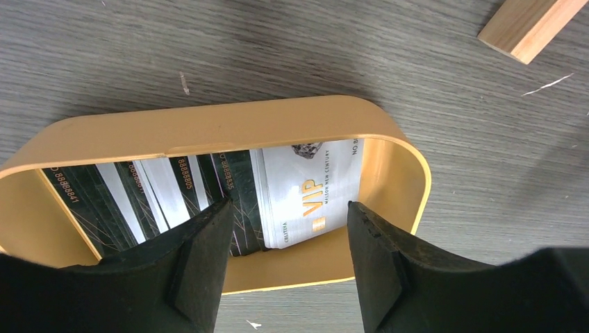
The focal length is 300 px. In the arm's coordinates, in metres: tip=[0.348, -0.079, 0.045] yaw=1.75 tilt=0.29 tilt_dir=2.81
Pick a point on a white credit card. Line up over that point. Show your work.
White credit card: pixel (313, 170)
Going straight down, the gripper lands at: (287, 194)
Offset right in the image ≈ 0.013 m
Offset up in the image ≈ 0.014 m
Image right, in the arm's axes = (cos(yaw), sin(yaw)) = (cos(1.75), sin(1.75)) = (-0.178, 0.984)
Image up, in the arm's axes = (-sin(yaw), cos(yaw)) = (-0.984, -0.178)
Move = offset right · image right + offset up · image up = 0.013 · (-0.178, 0.984) + 0.014 · (-0.984, -0.178) = (-0.016, 0.010) m
Target = tip + move = (0.348, -0.079) + (-0.016, 0.010) = (0.332, -0.069) m
Length of the move = √((-0.016)² + 0.010²) = 0.019 m
Lined up before the move (within 0.02 m)? 0.019 < 0.02, so yes
